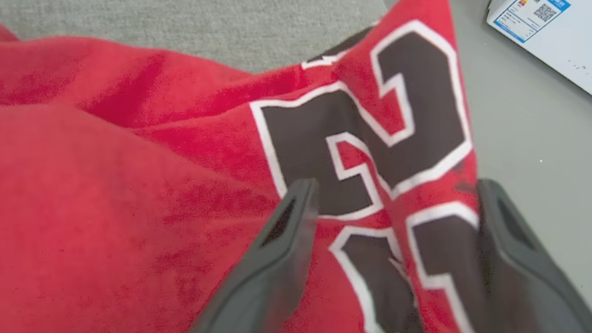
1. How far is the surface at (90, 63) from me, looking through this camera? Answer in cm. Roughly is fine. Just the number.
13
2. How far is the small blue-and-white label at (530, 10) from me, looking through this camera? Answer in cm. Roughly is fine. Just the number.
65
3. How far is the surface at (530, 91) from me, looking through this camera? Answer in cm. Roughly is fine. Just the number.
73
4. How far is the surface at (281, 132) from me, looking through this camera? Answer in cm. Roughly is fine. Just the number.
14
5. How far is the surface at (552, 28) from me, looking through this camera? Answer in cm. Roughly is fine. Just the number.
66
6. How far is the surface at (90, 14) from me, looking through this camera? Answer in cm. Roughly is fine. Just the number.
15
